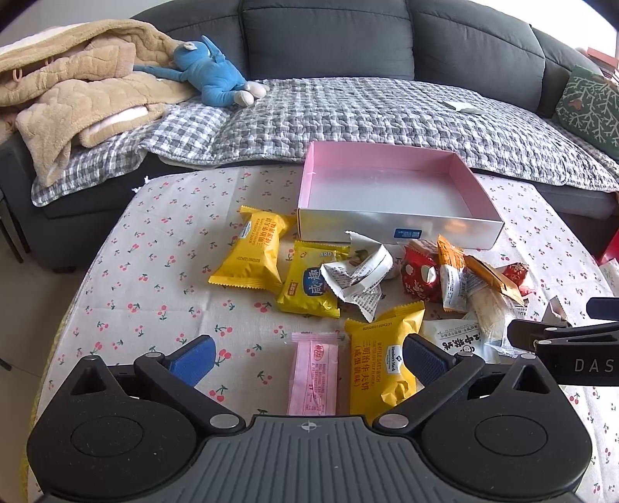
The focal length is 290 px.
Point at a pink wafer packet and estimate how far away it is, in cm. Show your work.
Location: (314, 373)
Endpoints: (293, 372), (338, 375)
Span in pixels = sqrt((338 - 293)^2 + (375 - 372)^2) = 45 px
Real span: about 3.4 cm
Depth = focal length * real span / span in pixels = 290 * 3.4 / 45 = 21.9 cm
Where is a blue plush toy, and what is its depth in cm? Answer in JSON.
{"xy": [209, 73], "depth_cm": 61.4}
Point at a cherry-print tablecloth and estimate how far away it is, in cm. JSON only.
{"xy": [162, 271], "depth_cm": 32.1}
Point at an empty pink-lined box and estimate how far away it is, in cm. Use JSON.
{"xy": [387, 193], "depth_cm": 40.9}
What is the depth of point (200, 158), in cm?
47.8
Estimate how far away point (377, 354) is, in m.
0.204
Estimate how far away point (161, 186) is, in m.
0.450
